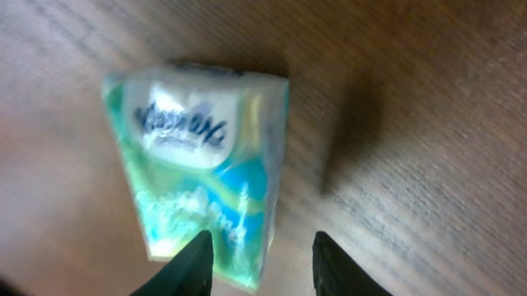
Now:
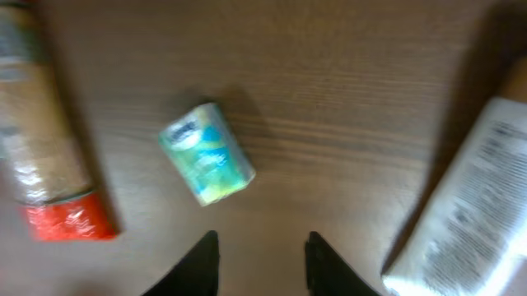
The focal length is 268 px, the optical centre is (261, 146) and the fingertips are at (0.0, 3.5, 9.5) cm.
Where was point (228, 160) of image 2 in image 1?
[251, 243]
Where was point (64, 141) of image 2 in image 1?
out of view
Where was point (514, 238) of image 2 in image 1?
out of view
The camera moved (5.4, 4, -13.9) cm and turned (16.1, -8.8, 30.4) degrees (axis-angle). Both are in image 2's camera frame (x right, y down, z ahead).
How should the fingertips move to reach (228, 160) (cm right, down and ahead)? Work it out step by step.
Same point in image 1: (251, 243)
Lens distortion: small
With the camera's turn undone = (251, 243) rotated by (-16.1, 8.8, -30.4) degrees = (374, 318)
Parallax in y = 318 - 160 = 158 px
Pixels from centre = 318 - 146 = 172 px
Depth = (focal length * move down - pixels from centre * move ahead) / parallax = (268 * 4 - 172 * (-13.9)) / 158 = (1072 - (-2390.8)) / 158 = 3462.8 / 158 = 21.9 cm
Right of the camera = (x - centre x) * depth / focal length = (228 - 261) * 21.9 / 268 = -2.7 cm
Down from the camera = (y - centre y) * depth / focal length = (160 - 146) * 21.9 / 268 = 1.1 cm
Offset = (right, down, depth) - fingertips = (-2.7, 1.1, 21.9) - (0.0, 3.5, 9.5) = (-2.7, -2.4, 12.4) cm
Between the fingers? no
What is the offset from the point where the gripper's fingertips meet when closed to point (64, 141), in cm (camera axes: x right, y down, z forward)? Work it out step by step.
Same point in image 1: out of view, so can't triangulate
Depth by eye ~ 25.9 cm
Right of the camera ~ -19.2 cm
Down from the camera ~ -0.5 cm
Offset = (right, down, depth) - fingertips = (-19.2, -0.5, 25.9) - (0.0, 3.5, 9.5) = (-19.2, -4.0, 16.4) cm
Between the fingers? no
